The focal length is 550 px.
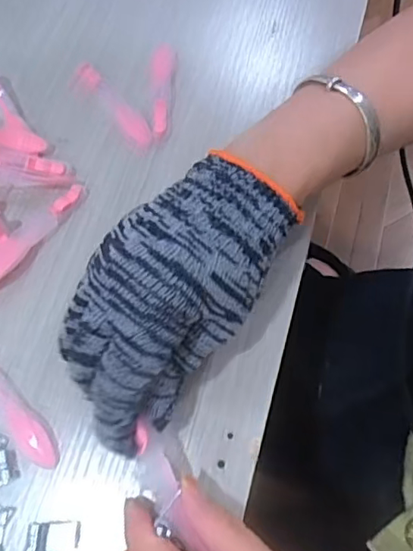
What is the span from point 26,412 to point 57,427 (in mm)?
18

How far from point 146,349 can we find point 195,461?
3.03 inches

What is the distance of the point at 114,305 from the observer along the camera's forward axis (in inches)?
9.18

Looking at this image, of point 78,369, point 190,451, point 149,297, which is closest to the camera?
point 149,297

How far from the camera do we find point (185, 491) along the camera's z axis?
0.244 metres

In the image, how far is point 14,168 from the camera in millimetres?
330

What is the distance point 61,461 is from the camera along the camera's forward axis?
0.914ft

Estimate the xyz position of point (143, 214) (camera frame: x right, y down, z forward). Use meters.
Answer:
(-0.030, -0.030, 0.262)

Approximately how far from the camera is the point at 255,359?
28.9cm

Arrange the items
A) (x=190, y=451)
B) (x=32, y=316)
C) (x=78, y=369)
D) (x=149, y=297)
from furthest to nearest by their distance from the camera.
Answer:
(x=32, y=316), (x=190, y=451), (x=78, y=369), (x=149, y=297)

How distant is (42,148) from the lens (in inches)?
13.20

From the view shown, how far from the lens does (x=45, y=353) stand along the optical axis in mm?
298

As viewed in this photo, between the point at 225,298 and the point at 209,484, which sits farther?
the point at 209,484

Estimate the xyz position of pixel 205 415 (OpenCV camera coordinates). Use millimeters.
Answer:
(0, 68, 281)

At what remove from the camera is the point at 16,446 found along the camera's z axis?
0.282 meters

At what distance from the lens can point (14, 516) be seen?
270 mm

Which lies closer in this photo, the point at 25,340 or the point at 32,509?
the point at 32,509

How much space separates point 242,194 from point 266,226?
0.061ft

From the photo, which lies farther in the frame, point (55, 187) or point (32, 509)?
point (55, 187)

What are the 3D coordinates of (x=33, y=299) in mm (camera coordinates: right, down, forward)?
(-95, 13, 308)

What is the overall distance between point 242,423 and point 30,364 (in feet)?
0.372

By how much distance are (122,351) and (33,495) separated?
95mm
